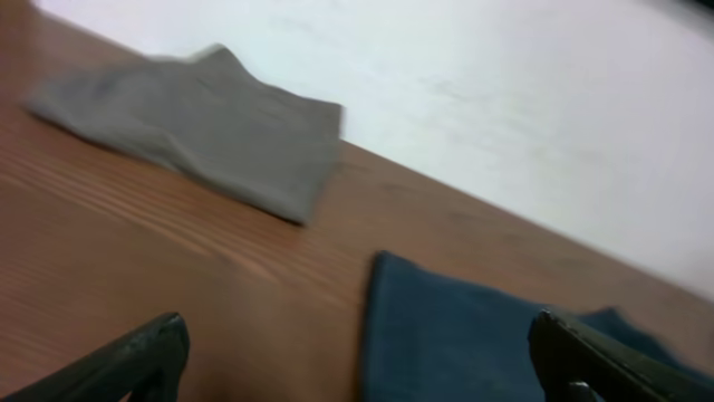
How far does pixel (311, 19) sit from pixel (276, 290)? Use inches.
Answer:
15.4
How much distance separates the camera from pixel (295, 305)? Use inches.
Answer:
11.8
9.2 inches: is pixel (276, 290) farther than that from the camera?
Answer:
yep
